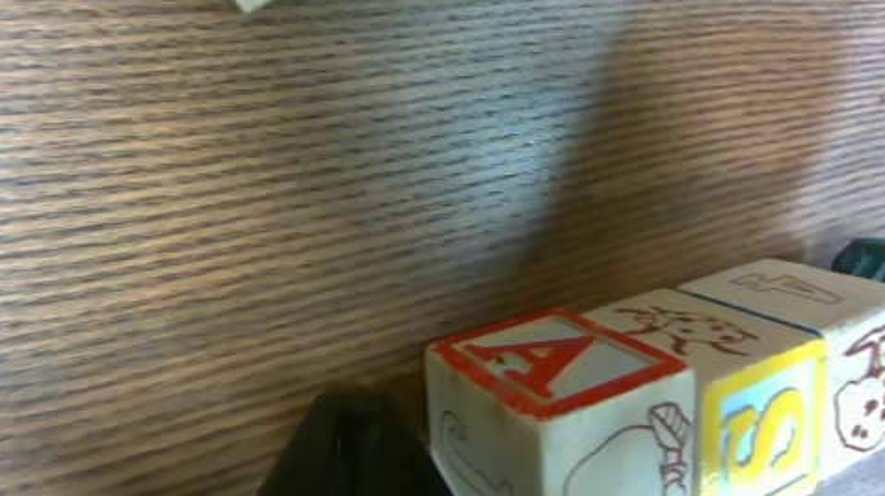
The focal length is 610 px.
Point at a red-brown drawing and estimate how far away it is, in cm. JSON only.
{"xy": [869, 398], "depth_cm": 10.7}
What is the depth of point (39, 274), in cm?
7.9
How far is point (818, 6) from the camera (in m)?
0.132
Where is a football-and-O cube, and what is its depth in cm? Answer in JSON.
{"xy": [564, 443], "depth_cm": 7.9}
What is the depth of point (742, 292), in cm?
11.9
